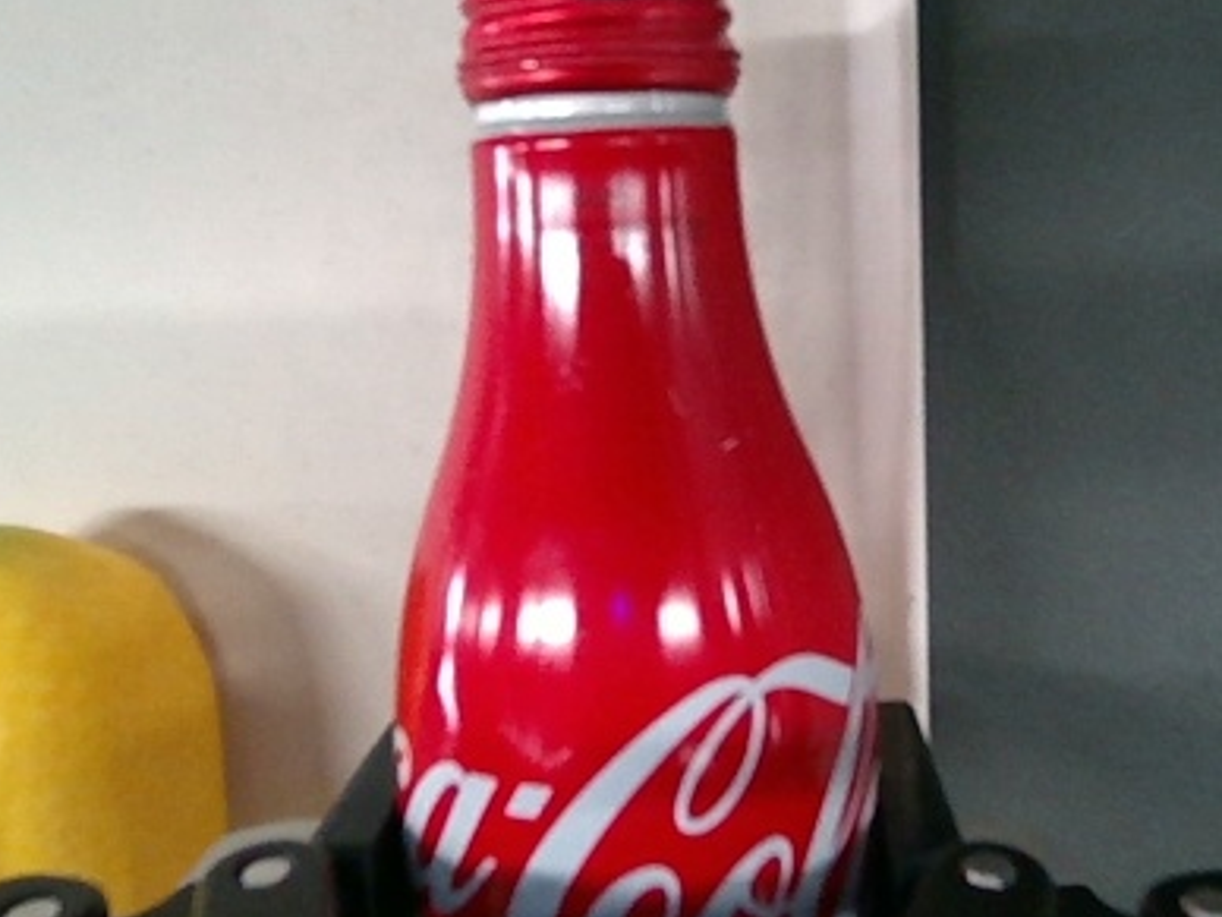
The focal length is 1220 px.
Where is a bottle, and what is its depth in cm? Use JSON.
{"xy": [631, 653], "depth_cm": 10.5}
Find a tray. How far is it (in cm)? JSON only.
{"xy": [86, 165], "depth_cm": 18.7}
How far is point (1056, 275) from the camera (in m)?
0.18
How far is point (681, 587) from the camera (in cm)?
10.7
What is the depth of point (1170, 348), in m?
0.18
